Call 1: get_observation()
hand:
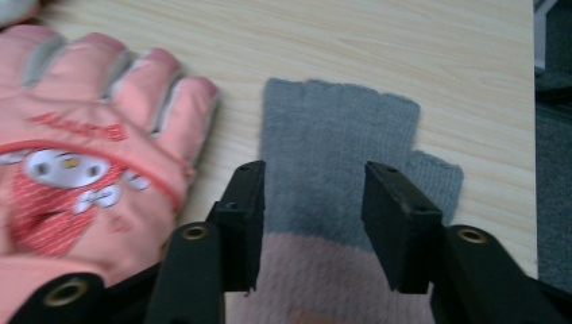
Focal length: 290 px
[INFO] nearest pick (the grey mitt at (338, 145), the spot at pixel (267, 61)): The grey mitt at (338, 145)
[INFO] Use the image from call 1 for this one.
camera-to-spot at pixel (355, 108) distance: 7.1 inches
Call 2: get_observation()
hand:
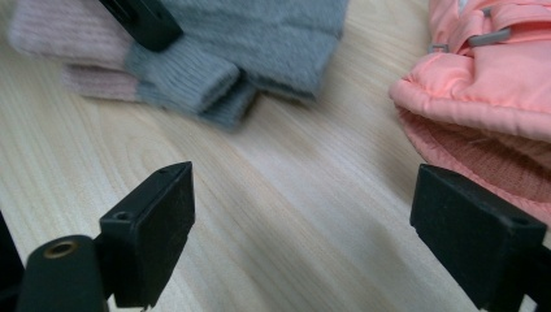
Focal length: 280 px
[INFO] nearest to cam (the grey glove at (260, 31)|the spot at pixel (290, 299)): The spot at pixel (290, 299)
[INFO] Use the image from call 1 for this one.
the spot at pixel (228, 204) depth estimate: 2.8 inches
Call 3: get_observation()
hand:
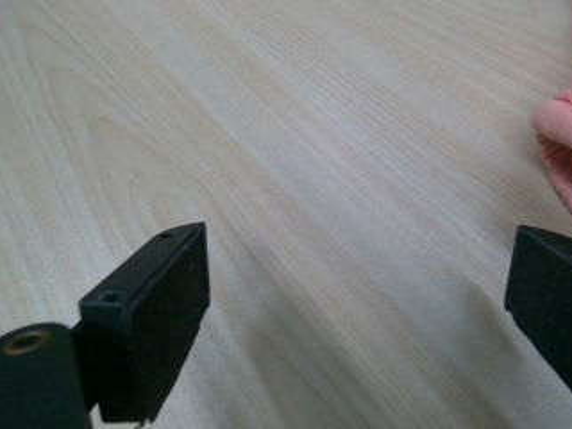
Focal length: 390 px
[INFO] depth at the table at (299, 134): 5.7 inches
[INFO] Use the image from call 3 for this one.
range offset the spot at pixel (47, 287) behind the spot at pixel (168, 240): 2.1 inches
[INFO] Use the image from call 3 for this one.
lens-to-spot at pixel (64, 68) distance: 7.2 inches
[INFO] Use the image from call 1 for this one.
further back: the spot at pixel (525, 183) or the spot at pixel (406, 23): The spot at pixel (406, 23)
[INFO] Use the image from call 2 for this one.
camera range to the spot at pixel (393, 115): 5.7 inches
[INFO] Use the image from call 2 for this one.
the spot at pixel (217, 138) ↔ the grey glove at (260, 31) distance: 2.3 inches
